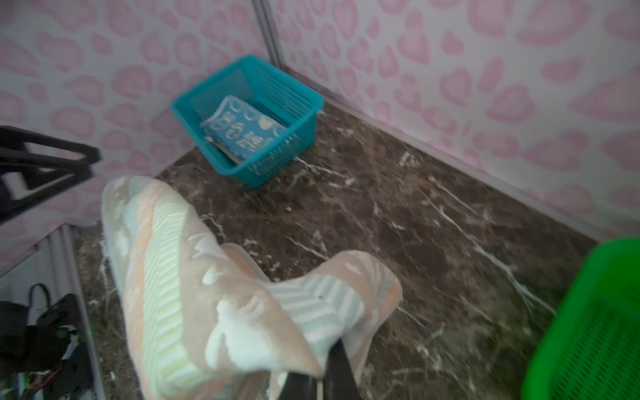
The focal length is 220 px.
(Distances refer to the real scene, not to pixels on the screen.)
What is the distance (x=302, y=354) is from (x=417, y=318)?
33.5cm

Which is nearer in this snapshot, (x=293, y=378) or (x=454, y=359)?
(x=293, y=378)

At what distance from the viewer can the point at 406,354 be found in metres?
0.321

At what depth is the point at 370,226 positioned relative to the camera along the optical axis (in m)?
0.427

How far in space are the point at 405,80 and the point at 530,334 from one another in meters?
0.443

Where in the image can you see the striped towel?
[193,294]

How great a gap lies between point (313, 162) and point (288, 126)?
0.481ft

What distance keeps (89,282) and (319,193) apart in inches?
20.73

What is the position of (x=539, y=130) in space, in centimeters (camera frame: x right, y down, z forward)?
(34.2, -10.0, 34.7)

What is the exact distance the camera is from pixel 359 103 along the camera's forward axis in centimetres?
59.7

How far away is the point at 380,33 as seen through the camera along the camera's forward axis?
435mm

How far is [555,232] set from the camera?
14.33 inches

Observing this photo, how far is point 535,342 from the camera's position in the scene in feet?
0.992

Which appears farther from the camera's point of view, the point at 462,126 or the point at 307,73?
the point at 307,73

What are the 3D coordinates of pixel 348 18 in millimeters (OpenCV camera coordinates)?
(62, -351, 465)

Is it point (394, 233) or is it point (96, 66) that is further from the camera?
point (96, 66)

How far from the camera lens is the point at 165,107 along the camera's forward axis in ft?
1.987

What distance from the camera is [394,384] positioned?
1.008 feet
